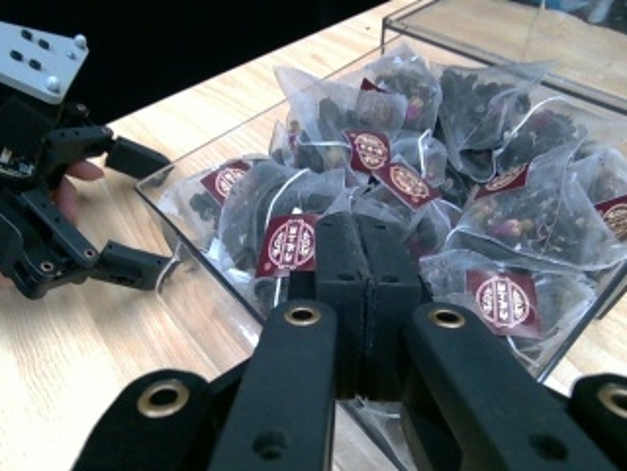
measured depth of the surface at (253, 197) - 15.0 cm
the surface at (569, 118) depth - 16.7 cm
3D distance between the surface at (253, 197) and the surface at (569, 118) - 12.8 cm
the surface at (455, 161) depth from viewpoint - 17.9 cm
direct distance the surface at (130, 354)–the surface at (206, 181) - 11.3 cm
